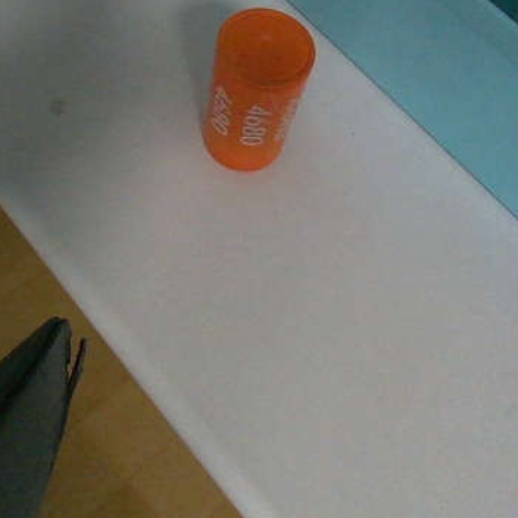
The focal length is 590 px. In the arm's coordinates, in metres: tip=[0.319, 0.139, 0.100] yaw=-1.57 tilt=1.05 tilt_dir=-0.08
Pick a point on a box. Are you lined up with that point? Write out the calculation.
Box: at (421, 22)
Spot straight below the gripper: (188, 448)
Gap right in the image ≈ 0.104 m
Gap up in the image ≈ 0.200 m
Image right, in the arm's axes = (cos(yaw), sin(yaw)) = (cos(-1.57), sin(-1.57)) = (0.001, -1.000)
Image up, in the arm's axes = (-sin(yaw), cos(yaw)) = (1.000, 0.001)
Move = gap right × image right + gap up × image up = 0.104 × (0.001, -1.000) + 0.200 × (1.000, 0.001) = (0.200, -0.104) m
Goal = tip + move = (0.319, 0.139) + (0.200, -0.104) = (0.519, 0.035) m
Distance to move = √(0.200² + (-0.104)²) = 0.225 m
Lined up (within 0.02 m)? 0.225 ≥ 0.02, so no
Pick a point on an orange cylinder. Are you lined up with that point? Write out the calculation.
Orange cylinder: at (264, 58)
Spot straight below the gripper: (188, 448)
Gap right in the image ≈ 0.017 m
Gap up in the image ≈ 0.153 m
Image right, in the arm's axes = (cos(yaw), sin(yaw)) = (cos(-1.57), sin(-1.57)) = (0.001, -1.000)
Image up, in the arm's axes = (-sin(yaw), cos(yaw)) = (1.000, 0.001)
Move = gap right × image right + gap up × image up = 0.017 × (0.001, -1.000) + 0.153 × (1.000, 0.001) = (0.153, -0.017) m
Goal = tip + move = (0.319, 0.139) + (0.153, -0.017) = (0.472, 0.122) m
Distance to move = √(0.153² + (-0.017)²) = 0.154 m
Lined up (within 0.02 m)? 0.154 ≥ 0.02, so no
